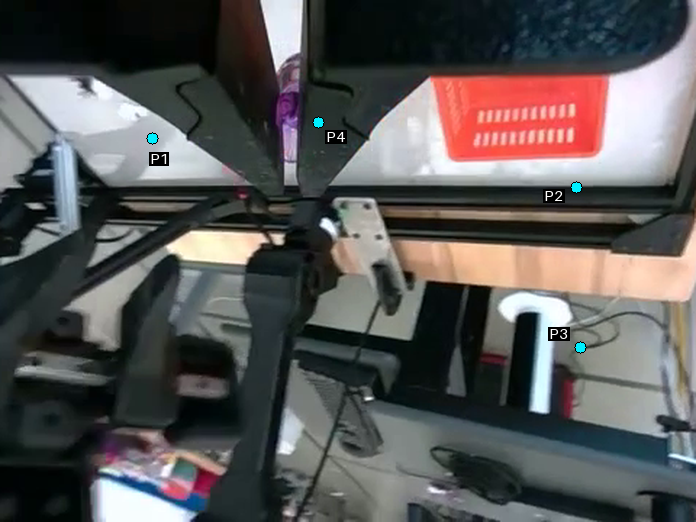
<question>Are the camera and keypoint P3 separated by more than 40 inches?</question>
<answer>Yes</answer>
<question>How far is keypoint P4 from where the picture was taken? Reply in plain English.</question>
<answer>The range from the camera to keypoint P4 is 2.7 inches.</answer>
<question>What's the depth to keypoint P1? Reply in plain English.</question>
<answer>The range from the camera to keypoint P1 is 23.1 inches.</answer>
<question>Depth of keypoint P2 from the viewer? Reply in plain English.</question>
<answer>The estimated depth of keypoint P2 from the camera is 17.8 inches.</answer>
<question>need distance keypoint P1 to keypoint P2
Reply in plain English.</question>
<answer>As the crow flies, keypoint P1 to keypoint P2 is 19.4 inches.</answer>
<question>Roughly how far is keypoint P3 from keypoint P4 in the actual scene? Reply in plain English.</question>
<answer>From keypoint P3 to keypoint P4 it is 94.0 inches.</answer>
